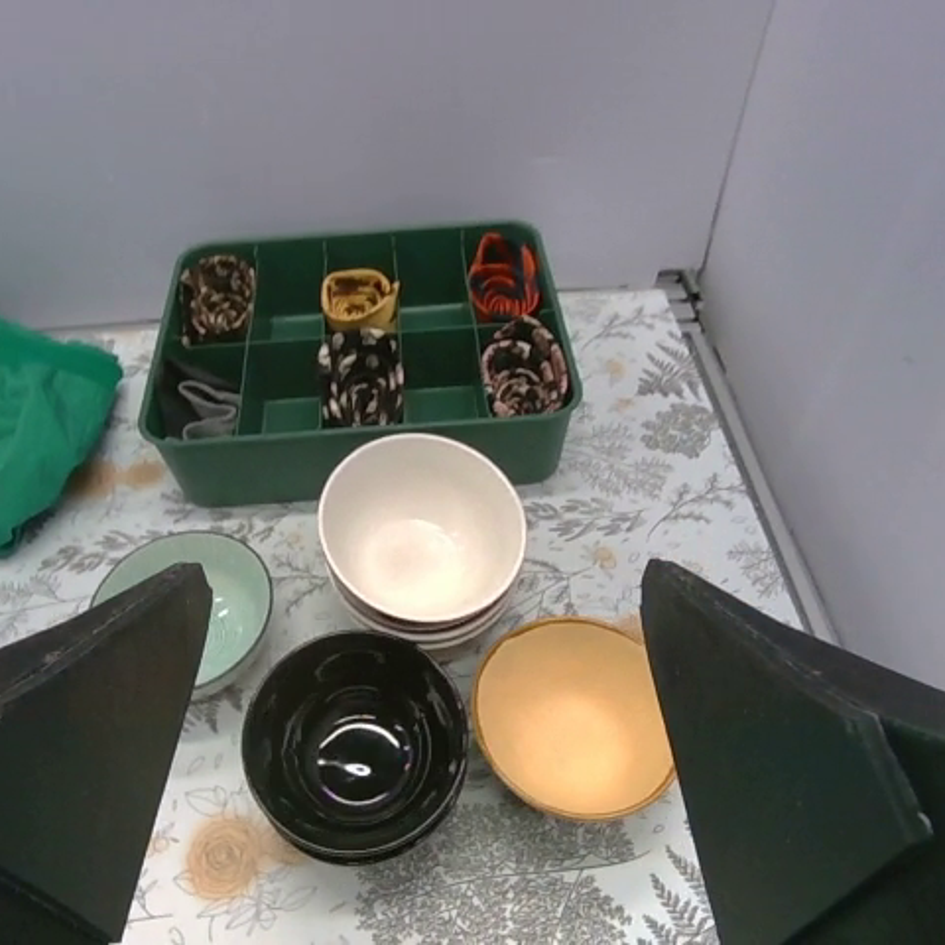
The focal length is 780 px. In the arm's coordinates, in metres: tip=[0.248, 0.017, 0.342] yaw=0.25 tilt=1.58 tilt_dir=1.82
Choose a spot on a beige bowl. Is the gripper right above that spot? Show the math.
Beige bowl: pixel (567, 709)
Spot straight below the gripper: (458, 929)
Gap right in the picture ≈ 0.067 m
Gap up in the picture ≈ 0.112 m
Picture right, in the arm's axes = (cos(yaw), sin(yaw)) = (cos(0.25), sin(0.25)) = (0.969, 0.247)
Picture up, in the arm's axes = (-sin(yaw), cos(yaw)) = (-0.247, 0.969)
Move = gap right * picture right + gap up * picture up = 0.067 * (0.969, 0.247) + 0.112 * (-0.247, 0.969) = (0.037, 0.125) m
Target = tip + move = (0.248, 0.017) + (0.037, 0.125) = (0.285, 0.142) m
Length of the move = sqrt(0.037^2 + 0.125^2) = 0.130 m
Lined up (within 0.02 m)? 0.130 >= 0.02, so no
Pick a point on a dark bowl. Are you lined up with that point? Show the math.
Dark bowl: pixel (357, 723)
Spot straight below the gripper: (458, 929)
Gap right in the picture ≈ -0.054 m
Gap up in the picture ≈ 0.094 m
Picture right, in the arm's axes = (cos(yaw), sin(yaw)) = (cos(0.25), sin(0.25)) = (0.969, 0.247)
Picture up, in the arm's axes = (-sin(yaw), cos(yaw)) = (-0.247, 0.969)
Move = gap right * picture right + gap up * picture up = -0.054 * (0.969, 0.247) + 0.094 * (-0.247, 0.969) = (-0.076, 0.078) m
Target = tip + move = (0.248, 0.017) + (-0.076, 0.078) = (0.172, 0.095) m
Length of the move = sqrt((-0.076)^2 + 0.078^2) = 0.109 m
Lined up (within 0.02 m)? 0.109 >= 0.02, so no
